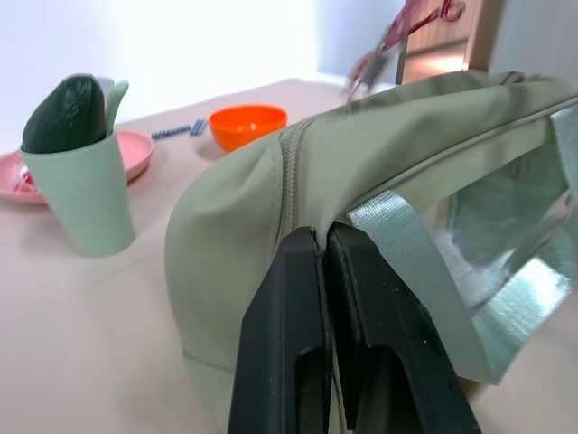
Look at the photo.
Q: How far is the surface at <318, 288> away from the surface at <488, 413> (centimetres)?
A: 18 cm
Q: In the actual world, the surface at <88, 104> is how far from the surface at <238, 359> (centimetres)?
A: 28 cm
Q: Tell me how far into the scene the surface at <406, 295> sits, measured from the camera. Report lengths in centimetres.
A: 7 cm
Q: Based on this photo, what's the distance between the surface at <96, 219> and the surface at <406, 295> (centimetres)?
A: 31 cm
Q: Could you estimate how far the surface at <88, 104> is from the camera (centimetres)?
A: 27 cm
